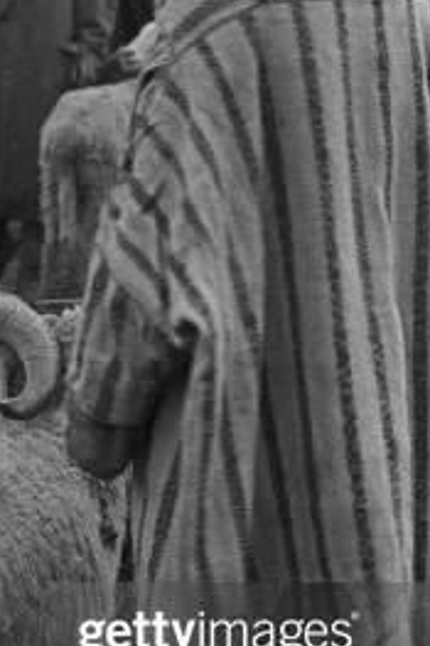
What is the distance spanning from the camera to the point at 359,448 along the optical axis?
4067 mm

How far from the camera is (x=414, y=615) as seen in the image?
4190mm

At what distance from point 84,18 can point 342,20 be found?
7.25m

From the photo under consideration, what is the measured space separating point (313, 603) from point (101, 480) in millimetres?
486

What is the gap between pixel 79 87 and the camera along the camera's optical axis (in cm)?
1131

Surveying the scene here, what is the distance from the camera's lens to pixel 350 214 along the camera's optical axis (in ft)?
13.4

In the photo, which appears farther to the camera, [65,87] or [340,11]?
[65,87]

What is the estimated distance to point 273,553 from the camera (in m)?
4.11

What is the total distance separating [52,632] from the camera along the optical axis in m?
4.57

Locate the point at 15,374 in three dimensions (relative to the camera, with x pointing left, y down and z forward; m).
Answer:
(0.37, 0.10, 5.23)

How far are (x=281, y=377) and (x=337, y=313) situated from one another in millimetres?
127

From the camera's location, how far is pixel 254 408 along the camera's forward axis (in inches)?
159

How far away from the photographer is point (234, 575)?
405 cm

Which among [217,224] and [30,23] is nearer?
[217,224]

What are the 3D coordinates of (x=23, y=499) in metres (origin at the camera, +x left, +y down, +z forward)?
(0.31, 0.29, 4.62)

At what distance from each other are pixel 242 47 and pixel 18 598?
39.7 inches

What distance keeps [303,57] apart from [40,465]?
102cm

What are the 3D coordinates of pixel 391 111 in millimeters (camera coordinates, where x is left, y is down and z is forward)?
(-257, -307, 4137)

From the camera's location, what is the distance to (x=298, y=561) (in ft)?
13.4

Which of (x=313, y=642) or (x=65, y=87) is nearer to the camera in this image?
(x=313, y=642)

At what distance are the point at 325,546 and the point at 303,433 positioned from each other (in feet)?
0.54
